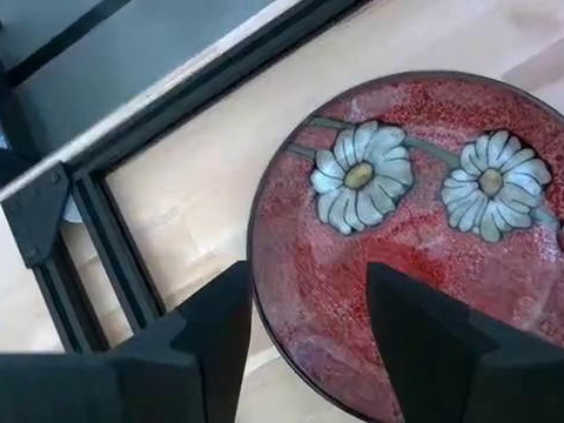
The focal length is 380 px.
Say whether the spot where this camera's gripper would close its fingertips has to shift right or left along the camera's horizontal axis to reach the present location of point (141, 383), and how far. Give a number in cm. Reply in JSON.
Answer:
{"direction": "left", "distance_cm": 2.3}

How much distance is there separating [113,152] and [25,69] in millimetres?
1498

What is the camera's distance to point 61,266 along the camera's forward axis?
28.8cm

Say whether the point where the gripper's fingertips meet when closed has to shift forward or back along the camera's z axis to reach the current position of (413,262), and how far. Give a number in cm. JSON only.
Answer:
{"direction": "forward", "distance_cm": 13.1}

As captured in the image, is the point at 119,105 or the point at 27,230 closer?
the point at 27,230

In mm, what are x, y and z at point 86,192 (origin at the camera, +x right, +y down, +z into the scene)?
(-150, -15, 290)

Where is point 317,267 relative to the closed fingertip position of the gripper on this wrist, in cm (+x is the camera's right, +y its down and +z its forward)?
(1.4, 1.7, 14.2)

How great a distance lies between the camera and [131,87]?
4.324ft

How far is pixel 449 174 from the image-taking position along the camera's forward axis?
0.24 m

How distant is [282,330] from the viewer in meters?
0.24

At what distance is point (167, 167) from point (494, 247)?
23.4 centimetres

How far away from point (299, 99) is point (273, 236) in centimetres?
10.5

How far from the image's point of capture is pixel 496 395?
0.06 m

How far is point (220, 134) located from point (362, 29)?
12.9cm

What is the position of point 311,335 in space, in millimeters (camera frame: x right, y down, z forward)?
(19, 80, 243)

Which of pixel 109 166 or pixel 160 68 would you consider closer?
pixel 109 166

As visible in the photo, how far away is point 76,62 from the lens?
138.2 centimetres

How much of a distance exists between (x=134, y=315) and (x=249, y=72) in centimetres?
19.6

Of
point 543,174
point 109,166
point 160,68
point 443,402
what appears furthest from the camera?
point 160,68

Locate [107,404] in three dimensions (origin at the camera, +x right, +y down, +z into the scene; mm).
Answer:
(-16, 18, 34)

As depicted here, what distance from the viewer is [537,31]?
25.4cm

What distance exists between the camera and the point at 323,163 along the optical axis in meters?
0.26

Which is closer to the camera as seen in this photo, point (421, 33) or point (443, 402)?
point (443, 402)

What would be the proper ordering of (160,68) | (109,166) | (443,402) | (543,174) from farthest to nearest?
(160,68), (109,166), (543,174), (443,402)

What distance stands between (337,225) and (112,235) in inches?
6.49

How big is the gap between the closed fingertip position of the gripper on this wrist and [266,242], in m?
0.14

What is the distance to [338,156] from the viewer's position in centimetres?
25.5
